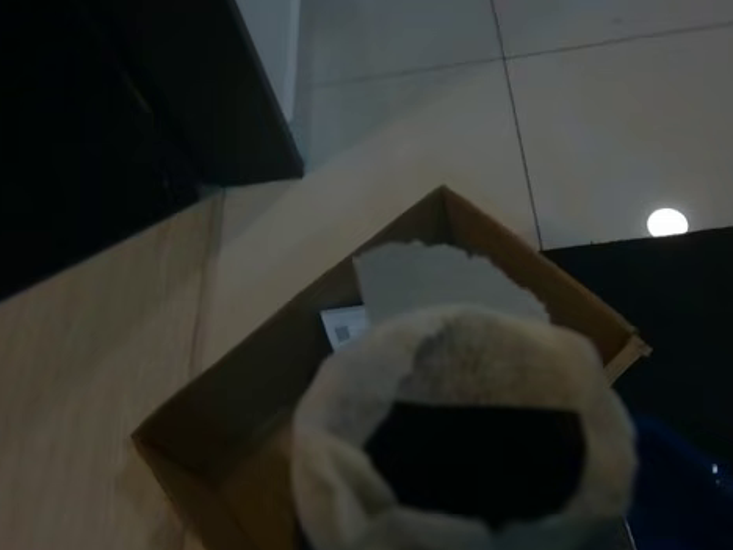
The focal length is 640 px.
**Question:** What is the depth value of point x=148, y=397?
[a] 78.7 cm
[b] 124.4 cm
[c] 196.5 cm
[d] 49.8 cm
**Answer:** a

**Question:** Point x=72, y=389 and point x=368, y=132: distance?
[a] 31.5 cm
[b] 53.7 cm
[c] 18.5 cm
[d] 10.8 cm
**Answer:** b

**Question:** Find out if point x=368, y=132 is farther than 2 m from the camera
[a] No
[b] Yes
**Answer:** a

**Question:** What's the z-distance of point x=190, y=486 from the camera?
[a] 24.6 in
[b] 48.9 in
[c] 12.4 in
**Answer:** a

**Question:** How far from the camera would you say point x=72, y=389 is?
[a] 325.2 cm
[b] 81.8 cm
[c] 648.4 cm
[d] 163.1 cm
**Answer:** b

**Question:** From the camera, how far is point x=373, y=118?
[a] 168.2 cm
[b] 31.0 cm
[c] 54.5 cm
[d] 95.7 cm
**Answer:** d

